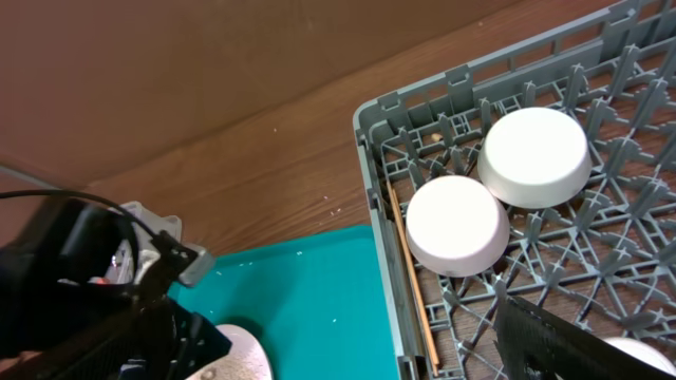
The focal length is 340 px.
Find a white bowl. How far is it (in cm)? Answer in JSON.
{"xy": [533, 167], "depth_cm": 35.9}
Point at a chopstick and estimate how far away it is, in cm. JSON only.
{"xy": [391, 190], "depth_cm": 49.8}
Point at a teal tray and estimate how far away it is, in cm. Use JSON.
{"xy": [294, 289], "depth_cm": 51.8}
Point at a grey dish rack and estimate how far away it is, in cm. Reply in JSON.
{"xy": [587, 262], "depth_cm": 37.5}
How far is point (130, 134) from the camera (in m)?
0.764
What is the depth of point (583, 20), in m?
0.399
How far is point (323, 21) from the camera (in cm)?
57.2
